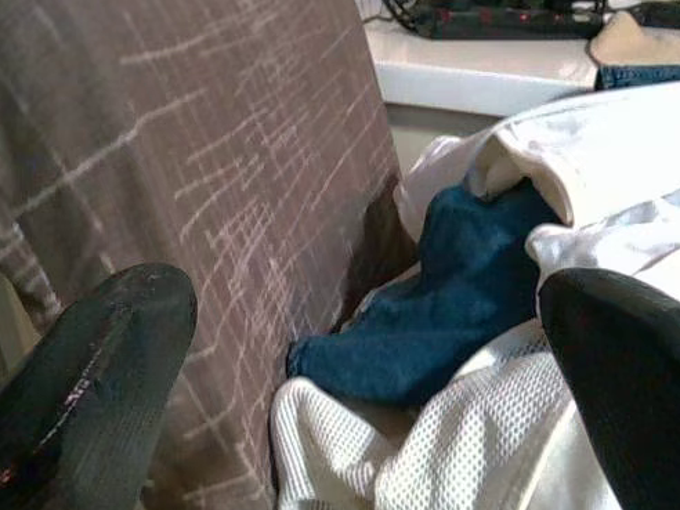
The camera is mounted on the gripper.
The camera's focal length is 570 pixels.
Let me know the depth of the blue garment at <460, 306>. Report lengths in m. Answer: about 0.285 metres
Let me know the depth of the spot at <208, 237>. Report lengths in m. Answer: about 0.241 metres
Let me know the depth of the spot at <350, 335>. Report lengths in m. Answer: about 0.309 metres
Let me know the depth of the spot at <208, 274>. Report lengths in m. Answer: about 0.236 metres
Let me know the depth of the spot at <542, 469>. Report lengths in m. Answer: about 0.188 metres
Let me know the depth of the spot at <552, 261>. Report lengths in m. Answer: about 0.250 metres
